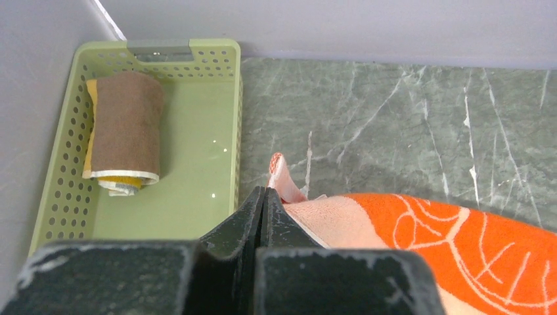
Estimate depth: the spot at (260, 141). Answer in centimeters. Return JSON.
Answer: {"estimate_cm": 40.0}
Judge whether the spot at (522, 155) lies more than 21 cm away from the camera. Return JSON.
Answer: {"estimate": true}
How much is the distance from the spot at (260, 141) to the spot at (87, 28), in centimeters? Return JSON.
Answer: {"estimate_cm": 27.1}
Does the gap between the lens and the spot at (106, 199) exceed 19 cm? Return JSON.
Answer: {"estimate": true}
